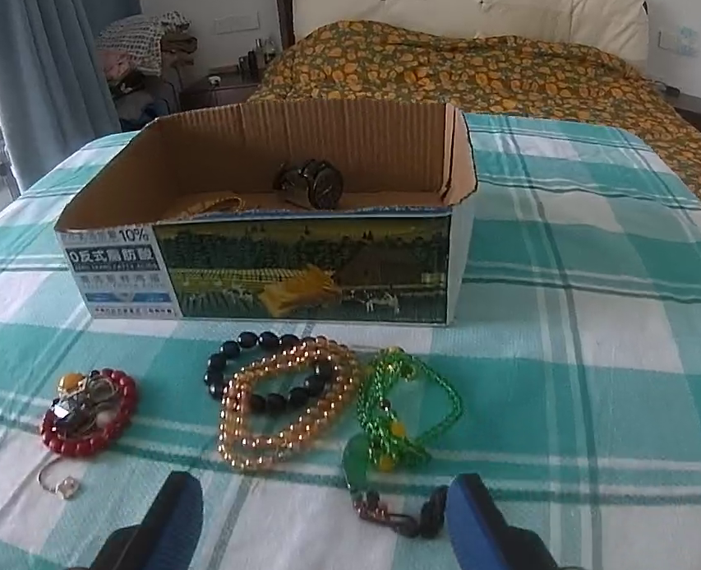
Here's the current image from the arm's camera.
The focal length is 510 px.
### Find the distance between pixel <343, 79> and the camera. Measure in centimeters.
Its depth is about 189.8cm.

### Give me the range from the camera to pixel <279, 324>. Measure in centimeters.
34.0cm from the camera.

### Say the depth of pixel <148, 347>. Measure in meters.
It's roughly 0.329m from the lens.

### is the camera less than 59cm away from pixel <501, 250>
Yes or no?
Yes.

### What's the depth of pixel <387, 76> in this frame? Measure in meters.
Estimated at 1.887m.

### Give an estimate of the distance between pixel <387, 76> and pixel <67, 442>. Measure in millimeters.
Close to 1903mm.

